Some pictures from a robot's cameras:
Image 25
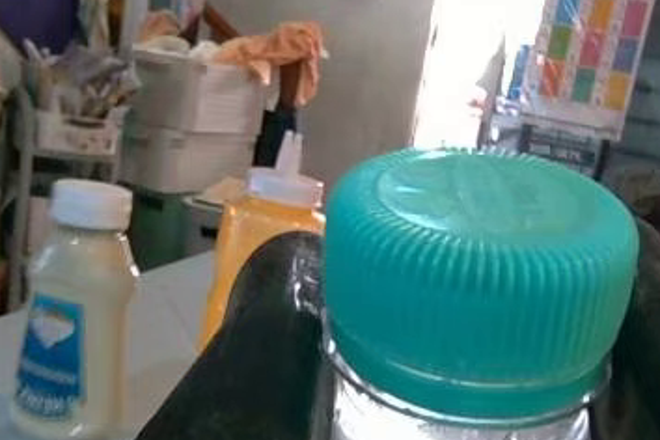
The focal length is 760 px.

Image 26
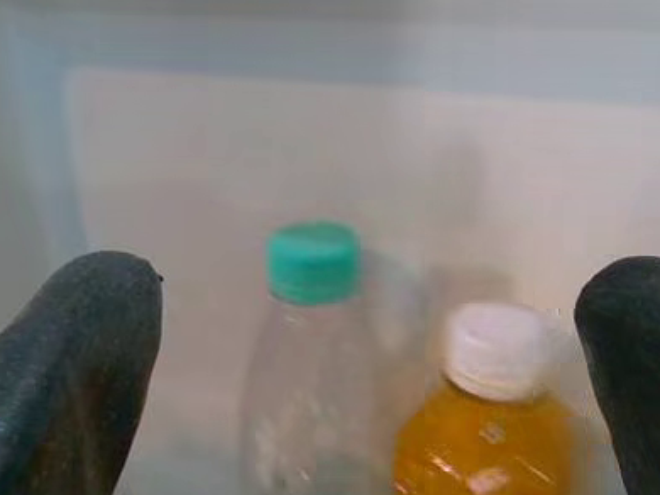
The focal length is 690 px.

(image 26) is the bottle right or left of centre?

Right.

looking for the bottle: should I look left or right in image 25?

Left.

